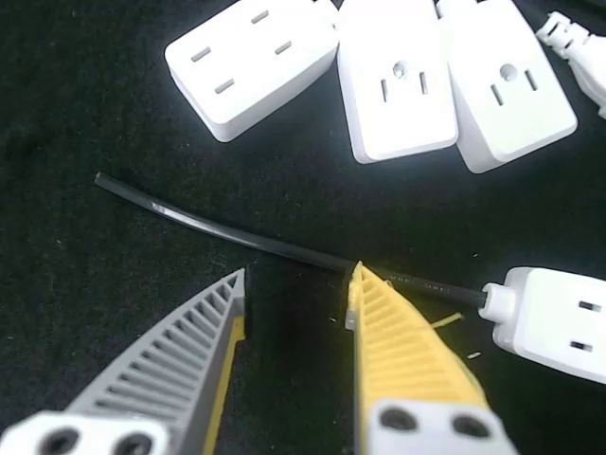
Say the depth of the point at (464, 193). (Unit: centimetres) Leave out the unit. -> 14.6
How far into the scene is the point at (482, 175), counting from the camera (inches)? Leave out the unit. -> 5.8
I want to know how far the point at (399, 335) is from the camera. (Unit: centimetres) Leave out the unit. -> 9.3
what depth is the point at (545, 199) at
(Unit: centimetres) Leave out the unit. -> 14.6
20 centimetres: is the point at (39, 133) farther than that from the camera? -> No.
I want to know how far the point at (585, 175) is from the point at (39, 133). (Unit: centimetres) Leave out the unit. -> 18.5
